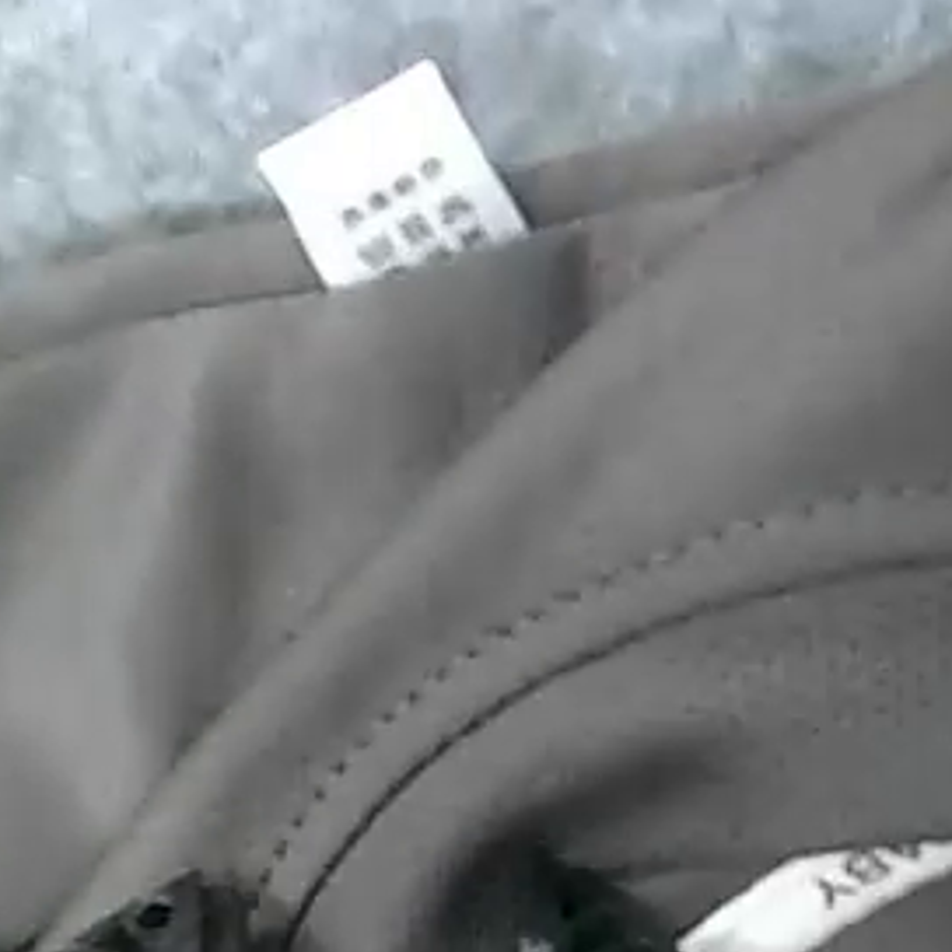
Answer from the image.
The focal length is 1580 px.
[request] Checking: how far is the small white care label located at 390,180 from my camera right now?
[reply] About 13cm.
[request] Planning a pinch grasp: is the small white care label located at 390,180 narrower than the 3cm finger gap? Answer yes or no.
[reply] Yes.
